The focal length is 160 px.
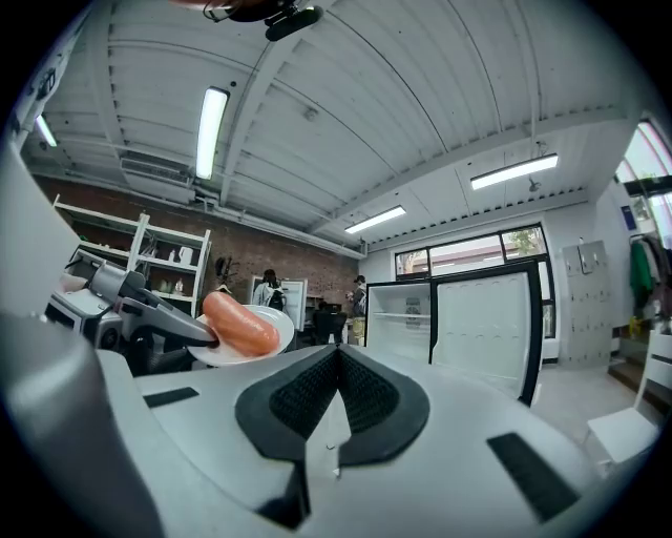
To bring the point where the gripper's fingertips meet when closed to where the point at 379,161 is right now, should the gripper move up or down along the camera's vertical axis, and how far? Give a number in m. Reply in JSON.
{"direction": "up", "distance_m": 1.405}

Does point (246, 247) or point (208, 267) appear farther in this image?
point (246, 247)

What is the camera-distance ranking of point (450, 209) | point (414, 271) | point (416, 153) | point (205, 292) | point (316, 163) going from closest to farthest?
point (416, 153) → point (316, 163) → point (205, 292) → point (450, 209) → point (414, 271)

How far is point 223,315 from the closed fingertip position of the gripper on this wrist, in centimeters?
14.8

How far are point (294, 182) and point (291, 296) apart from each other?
1781mm

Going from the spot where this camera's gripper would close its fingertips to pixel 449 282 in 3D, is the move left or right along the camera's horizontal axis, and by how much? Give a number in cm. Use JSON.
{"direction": "right", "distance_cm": 44.1}

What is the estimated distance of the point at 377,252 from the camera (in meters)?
4.245

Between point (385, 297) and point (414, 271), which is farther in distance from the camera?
point (414, 271)

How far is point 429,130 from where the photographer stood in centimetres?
122.4

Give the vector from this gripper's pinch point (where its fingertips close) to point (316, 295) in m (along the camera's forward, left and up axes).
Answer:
(3.317, 0.519, -0.579)

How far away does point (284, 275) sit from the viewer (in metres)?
3.138

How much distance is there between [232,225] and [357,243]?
9.999ft

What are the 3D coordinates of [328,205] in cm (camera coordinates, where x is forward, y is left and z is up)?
(278.2, 22.5, 114.3)

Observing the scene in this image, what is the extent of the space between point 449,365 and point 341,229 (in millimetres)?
3455

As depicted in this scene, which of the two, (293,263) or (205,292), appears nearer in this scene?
(205,292)

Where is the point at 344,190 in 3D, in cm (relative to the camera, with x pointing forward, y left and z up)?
(237.4, -7.4, 123.0)

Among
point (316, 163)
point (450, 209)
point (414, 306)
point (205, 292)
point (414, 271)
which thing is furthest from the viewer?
point (414, 271)

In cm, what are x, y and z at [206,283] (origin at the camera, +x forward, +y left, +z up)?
(217.8, 226.1, -26.8)

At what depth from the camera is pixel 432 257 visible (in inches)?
140.06

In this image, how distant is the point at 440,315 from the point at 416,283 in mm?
264

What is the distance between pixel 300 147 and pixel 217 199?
1640 mm

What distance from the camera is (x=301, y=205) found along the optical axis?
270.5cm

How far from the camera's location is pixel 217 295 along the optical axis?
186 mm

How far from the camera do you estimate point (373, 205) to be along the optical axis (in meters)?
2.683

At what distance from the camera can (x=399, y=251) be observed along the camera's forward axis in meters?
3.925

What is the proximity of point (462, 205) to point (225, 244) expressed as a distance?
14.357 feet

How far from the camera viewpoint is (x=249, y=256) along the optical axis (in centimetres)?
273.0
